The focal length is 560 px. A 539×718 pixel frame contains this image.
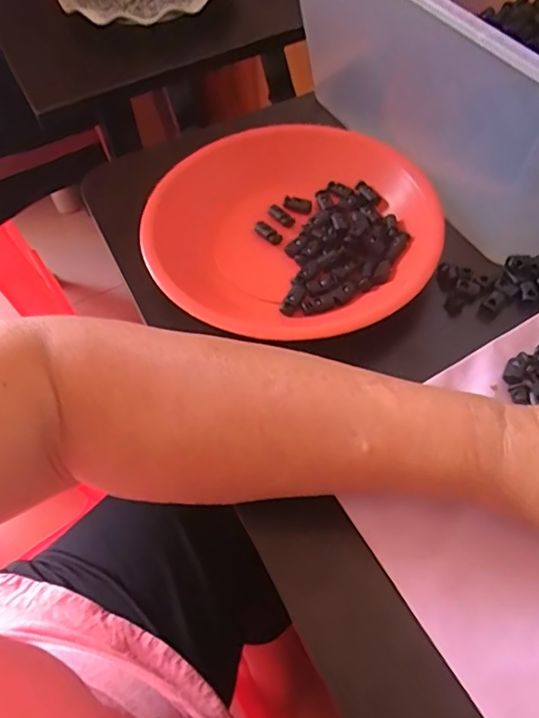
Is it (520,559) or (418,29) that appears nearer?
(520,559)

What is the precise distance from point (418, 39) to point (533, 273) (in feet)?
0.627

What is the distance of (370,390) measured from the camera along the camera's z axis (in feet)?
0.831

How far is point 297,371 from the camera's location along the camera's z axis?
10.28 inches

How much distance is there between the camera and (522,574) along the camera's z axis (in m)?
0.259

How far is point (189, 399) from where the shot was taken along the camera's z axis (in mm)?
253

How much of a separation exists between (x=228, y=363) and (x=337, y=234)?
156 millimetres

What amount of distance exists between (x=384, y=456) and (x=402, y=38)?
326 millimetres

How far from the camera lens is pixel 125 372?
256 mm

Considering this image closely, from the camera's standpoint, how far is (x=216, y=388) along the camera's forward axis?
254mm

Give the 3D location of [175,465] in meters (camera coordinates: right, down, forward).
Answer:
(-0.044, 0.050, 0.260)

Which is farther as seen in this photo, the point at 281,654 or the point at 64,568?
the point at 281,654

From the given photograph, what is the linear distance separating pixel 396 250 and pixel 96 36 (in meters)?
0.395

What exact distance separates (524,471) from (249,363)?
126mm

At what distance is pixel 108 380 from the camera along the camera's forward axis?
253 millimetres

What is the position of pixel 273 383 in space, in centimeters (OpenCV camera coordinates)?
(0.2, 1.1, 25.5)

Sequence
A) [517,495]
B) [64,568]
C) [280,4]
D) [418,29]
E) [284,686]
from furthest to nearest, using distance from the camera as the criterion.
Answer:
[284,686]
[280,4]
[64,568]
[418,29]
[517,495]

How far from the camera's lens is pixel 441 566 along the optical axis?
0.262 m

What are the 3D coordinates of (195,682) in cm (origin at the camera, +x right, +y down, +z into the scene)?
(-5.4, 23.6, 40.5)

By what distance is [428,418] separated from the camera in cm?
24.6

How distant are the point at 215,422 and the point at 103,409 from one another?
50 millimetres

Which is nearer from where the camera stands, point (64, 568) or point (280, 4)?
point (64, 568)

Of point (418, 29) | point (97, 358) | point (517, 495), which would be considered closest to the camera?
point (517, 495)
